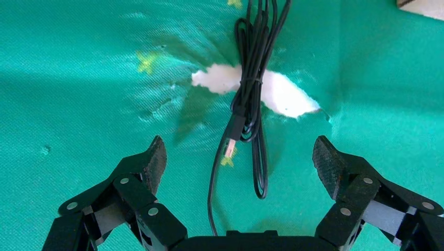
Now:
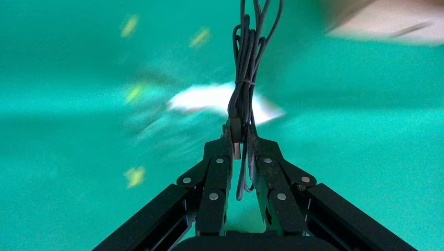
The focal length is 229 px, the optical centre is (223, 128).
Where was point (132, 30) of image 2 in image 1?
out of view
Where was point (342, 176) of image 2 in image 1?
hidden
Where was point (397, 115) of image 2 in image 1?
out of view
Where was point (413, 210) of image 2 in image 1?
out of view
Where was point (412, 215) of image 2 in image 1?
out of view
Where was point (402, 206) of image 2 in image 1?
out of view
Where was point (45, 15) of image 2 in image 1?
out of view
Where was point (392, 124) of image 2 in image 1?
out of view
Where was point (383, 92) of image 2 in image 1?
out of view
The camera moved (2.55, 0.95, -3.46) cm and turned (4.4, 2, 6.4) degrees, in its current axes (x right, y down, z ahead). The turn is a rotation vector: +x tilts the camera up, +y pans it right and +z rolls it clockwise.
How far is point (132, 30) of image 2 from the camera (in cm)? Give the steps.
In image 1: out of view, so can't triangulate
Depth ≈ 22.8 cm
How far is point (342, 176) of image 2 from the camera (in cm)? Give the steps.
In image 1: hidden, so can't triangulate
Depth ≈ 25.5 cm
